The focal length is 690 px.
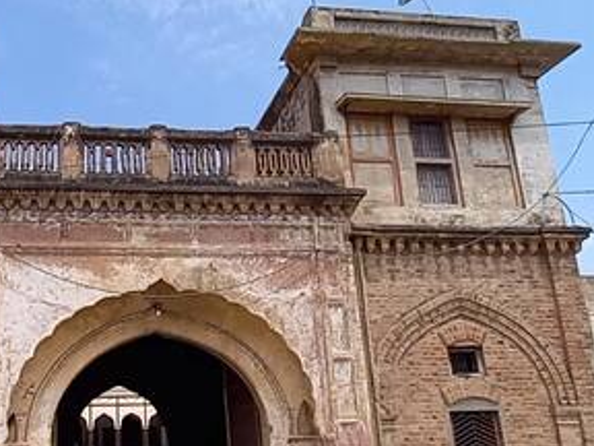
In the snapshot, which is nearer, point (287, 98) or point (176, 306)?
point (176, 306)

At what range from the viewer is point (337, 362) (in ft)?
31.4

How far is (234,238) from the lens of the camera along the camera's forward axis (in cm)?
977

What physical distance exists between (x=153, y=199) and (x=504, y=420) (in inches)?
244

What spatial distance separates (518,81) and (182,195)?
6.84m

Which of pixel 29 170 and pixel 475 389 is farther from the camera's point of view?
pixel 475 389

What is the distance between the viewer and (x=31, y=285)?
8.58 m

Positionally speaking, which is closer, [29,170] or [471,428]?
[29,170]

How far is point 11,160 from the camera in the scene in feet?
30.3

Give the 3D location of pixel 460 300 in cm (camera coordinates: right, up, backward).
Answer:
(244, -122, -1138)

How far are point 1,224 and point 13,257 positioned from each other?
19.6 inches

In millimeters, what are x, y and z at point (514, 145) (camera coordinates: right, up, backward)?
(3567, 1281, -12892)

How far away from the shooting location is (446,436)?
417 inches

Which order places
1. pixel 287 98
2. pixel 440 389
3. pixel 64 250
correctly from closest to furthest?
1. pixel 64 250
2. pixel 440 389
3. pixel 287 98

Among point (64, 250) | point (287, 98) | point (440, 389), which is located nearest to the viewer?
point (64, 250)

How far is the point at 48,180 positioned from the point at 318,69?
525 cm

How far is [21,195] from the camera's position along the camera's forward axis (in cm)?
888

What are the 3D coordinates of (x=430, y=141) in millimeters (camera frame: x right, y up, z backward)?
(2160, 1365, -12647)

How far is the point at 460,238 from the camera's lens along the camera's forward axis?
11.6m

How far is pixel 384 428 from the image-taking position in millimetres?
10288

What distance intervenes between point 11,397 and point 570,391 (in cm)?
838

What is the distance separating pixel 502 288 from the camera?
11745 mm

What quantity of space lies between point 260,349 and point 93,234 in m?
2.89
